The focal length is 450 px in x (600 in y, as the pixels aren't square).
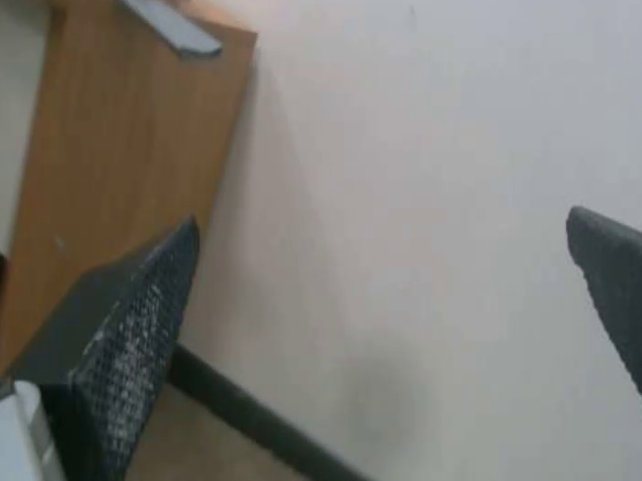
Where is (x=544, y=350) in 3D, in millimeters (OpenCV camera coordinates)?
(293, 108, 569)

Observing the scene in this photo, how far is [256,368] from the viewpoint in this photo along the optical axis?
2.249 ft

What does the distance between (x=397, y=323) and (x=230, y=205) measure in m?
0.267

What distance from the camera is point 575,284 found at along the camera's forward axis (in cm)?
54.1

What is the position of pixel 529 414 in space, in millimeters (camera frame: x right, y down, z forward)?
(282, 177, 591)

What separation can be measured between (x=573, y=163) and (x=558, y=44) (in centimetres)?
10.7

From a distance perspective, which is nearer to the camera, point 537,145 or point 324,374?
point 537,145

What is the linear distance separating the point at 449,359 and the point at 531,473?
0.545 ft

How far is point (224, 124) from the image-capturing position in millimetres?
572

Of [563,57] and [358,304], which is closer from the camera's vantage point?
[563,57]

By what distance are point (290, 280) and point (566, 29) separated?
1.396ft

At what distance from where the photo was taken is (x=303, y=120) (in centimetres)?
59.4

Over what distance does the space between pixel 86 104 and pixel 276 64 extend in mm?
292

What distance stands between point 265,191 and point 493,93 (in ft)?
1.037

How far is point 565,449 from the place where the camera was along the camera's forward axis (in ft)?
1.929

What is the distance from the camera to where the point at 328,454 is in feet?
2.248

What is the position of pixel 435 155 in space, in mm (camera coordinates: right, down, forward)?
(148, -82, 560)

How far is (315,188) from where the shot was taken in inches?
24.00

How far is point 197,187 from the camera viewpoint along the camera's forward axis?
0.574 metres

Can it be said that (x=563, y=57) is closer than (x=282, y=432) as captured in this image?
Yes

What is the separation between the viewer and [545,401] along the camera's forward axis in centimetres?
58.2
